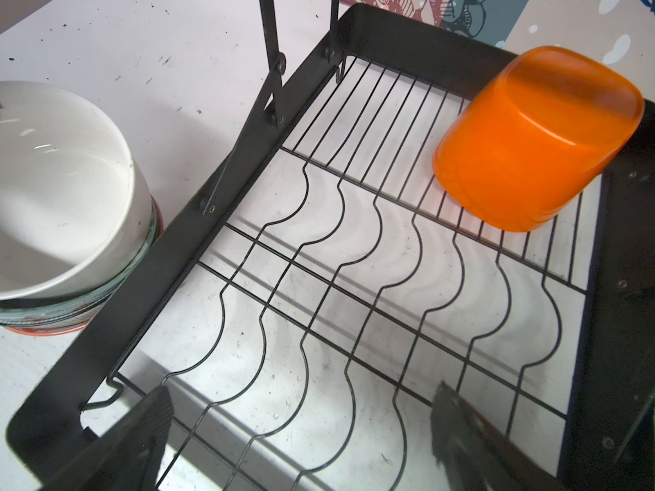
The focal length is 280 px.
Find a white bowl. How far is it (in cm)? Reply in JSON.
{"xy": [31, 197], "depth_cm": 18.0}
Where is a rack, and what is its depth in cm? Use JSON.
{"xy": [342, 137], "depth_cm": 28.3}
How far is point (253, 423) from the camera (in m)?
0.192
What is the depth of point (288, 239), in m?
0.238
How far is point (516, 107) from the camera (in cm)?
18.6
